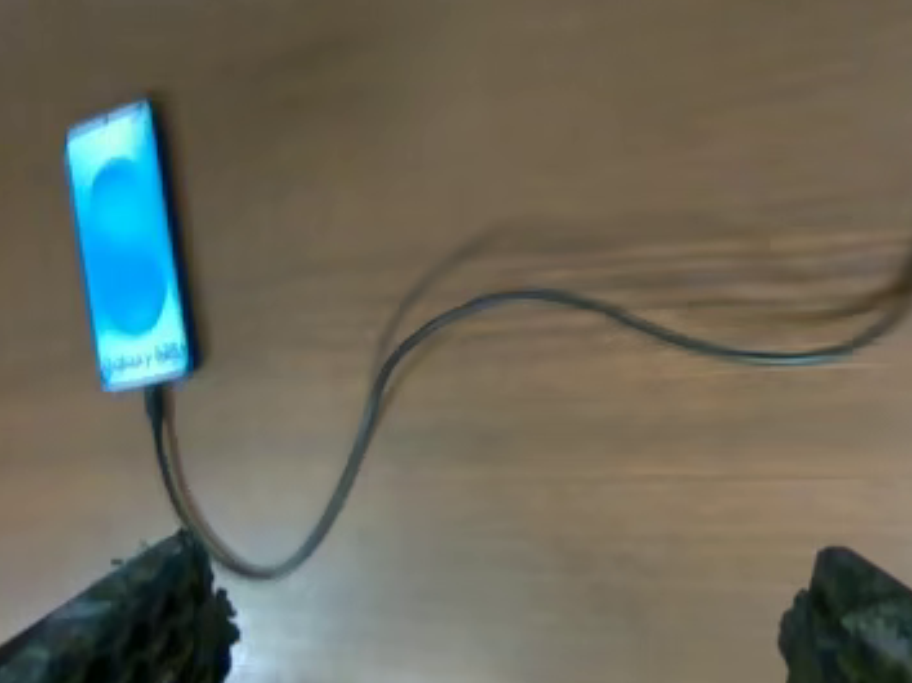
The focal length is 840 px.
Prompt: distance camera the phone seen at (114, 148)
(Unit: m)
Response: Maybe 0.491 metres.

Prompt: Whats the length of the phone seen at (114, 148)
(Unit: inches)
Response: Estimated 6.4 inches.

